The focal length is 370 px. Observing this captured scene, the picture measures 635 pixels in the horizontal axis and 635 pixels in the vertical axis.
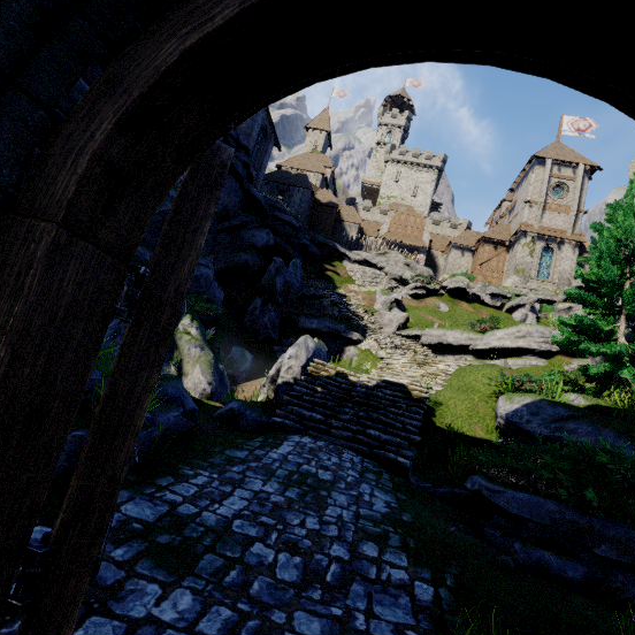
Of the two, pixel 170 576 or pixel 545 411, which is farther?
pixel 545 411

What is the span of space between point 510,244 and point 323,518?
4506 cm

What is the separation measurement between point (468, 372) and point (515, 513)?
9663 mm

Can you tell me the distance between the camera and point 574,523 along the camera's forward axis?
520 cm

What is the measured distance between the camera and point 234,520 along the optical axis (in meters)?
4.30

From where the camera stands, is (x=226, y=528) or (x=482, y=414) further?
(x=482, y=414)

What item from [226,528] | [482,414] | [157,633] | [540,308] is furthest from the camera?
[540,308]

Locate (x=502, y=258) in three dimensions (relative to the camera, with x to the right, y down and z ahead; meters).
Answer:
(21.30, -6.78, 42.18)

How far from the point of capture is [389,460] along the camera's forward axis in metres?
8.46

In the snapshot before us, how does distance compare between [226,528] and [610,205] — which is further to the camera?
[610,205]

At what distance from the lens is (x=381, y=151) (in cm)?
7598

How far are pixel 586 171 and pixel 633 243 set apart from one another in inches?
1441

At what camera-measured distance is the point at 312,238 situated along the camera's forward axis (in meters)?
37.7

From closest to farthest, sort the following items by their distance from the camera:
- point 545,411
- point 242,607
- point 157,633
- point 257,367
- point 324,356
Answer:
1. point 157,633
2. point 242,607
3. point 545,411
4. point 324,356
5. point 257,367

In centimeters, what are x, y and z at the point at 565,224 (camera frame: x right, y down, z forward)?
(2657, -987, 3917)

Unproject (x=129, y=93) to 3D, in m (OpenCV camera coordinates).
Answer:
(-0.67, -0.80, 1.38)

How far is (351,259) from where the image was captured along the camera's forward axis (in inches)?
1514

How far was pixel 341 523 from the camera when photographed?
477cm

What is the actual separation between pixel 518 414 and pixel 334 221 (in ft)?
131

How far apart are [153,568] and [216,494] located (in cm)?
175

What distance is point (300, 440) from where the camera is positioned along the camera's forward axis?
26.8 feet

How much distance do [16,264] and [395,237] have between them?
157ft

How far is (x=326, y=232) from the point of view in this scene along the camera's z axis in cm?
4525
